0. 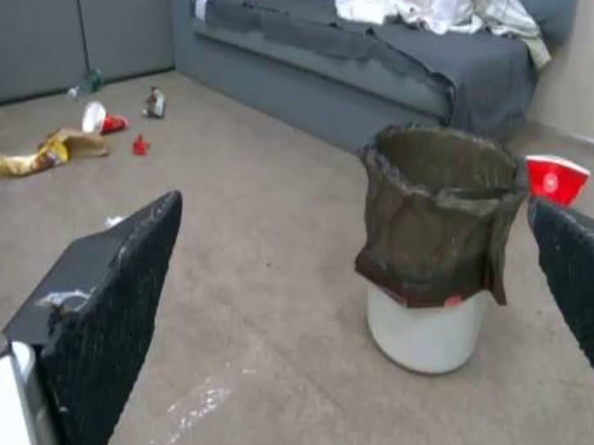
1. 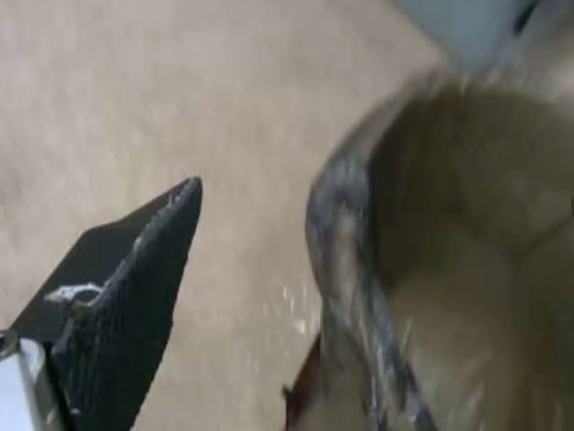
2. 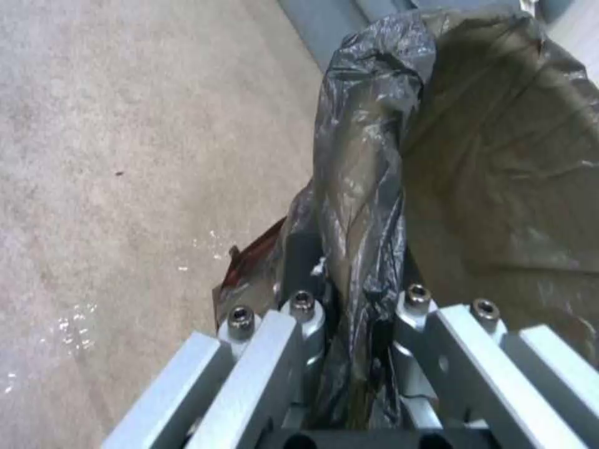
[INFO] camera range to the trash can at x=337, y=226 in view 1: 0.2 m
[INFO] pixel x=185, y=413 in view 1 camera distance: 0.4 m
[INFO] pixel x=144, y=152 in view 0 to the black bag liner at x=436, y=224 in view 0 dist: 1.0 m
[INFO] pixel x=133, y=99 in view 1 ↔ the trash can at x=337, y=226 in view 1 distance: 0.4 m
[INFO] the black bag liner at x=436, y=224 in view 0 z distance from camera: 0.5 m
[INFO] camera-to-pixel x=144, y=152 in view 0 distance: 1.3 m
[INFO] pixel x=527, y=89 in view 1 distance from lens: 0.3 m
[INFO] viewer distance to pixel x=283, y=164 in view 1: 0.5 m
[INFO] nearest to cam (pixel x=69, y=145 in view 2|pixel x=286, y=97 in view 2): pixel x=69, y=145 in view 2
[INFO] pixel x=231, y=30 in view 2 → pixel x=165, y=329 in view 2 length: 0.5 m
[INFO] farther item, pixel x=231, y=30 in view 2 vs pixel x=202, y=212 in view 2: pixel x=231, y=30 in view 2
